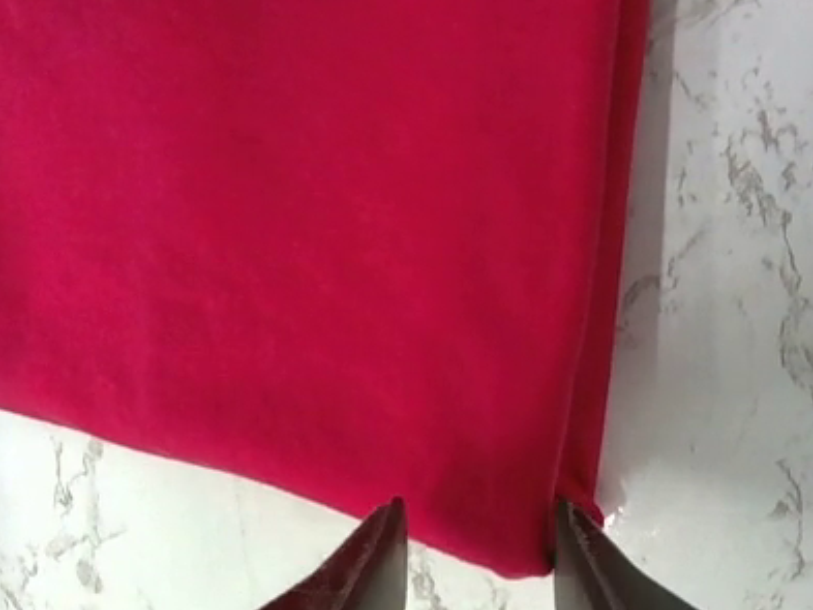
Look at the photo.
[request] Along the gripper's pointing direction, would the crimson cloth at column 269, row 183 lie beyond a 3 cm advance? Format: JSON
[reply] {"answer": true}
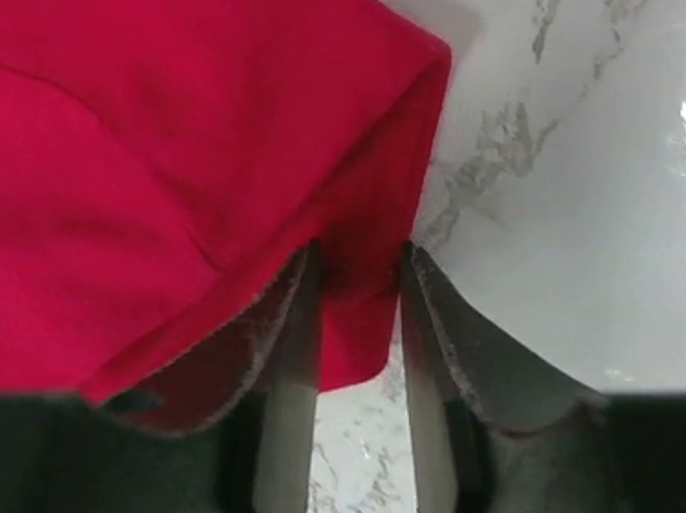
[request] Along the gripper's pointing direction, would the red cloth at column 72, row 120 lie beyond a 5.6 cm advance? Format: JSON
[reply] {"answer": false}
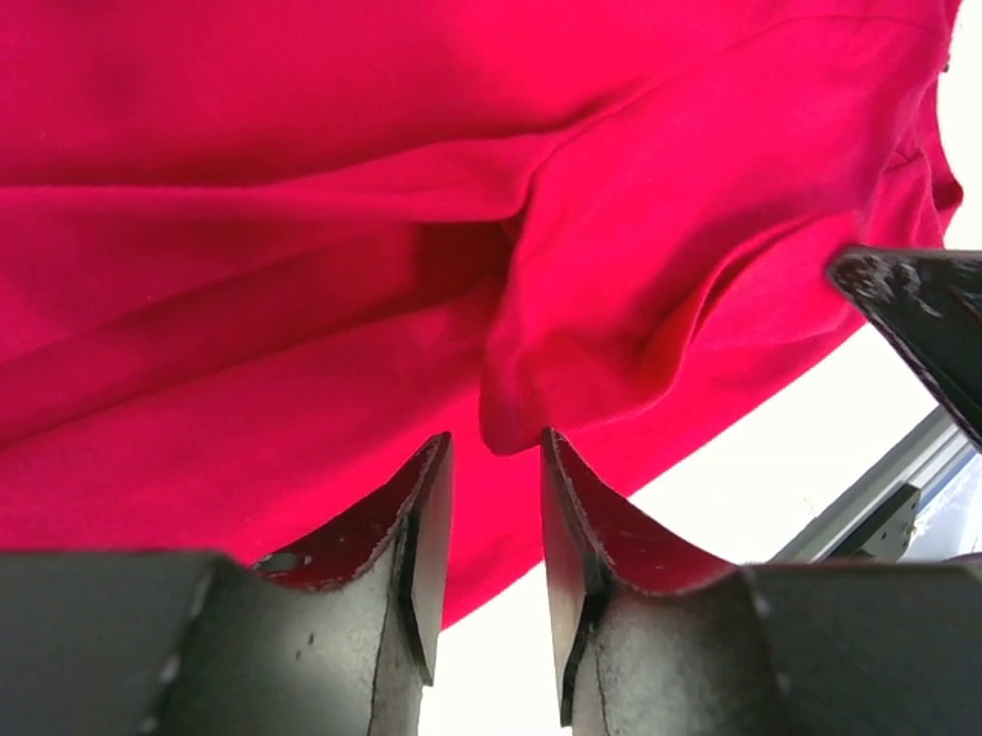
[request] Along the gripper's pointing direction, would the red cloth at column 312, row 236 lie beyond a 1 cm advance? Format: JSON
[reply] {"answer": true}
